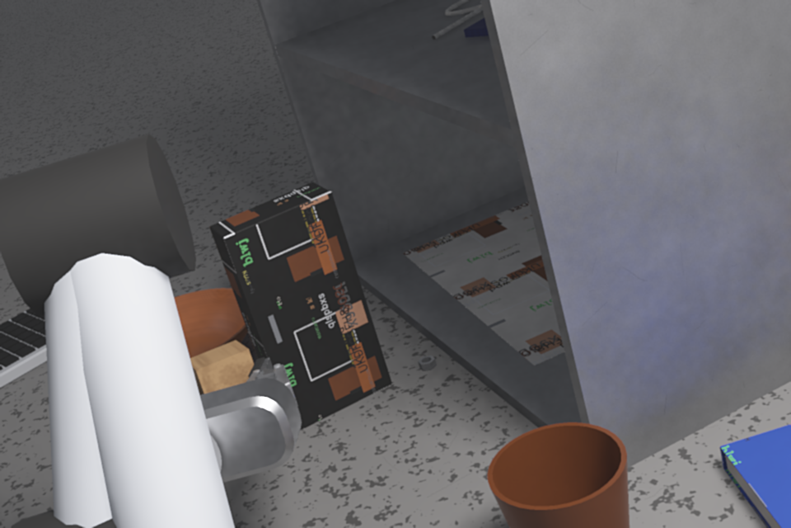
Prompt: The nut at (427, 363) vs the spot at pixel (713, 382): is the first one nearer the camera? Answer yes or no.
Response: No

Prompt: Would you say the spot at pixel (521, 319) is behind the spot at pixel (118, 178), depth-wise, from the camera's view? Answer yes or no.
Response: Yes

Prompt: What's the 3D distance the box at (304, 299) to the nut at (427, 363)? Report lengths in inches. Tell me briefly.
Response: 4.9 inches or so.

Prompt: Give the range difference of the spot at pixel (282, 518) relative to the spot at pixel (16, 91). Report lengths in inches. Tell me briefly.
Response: Looks like -72.5 inches.

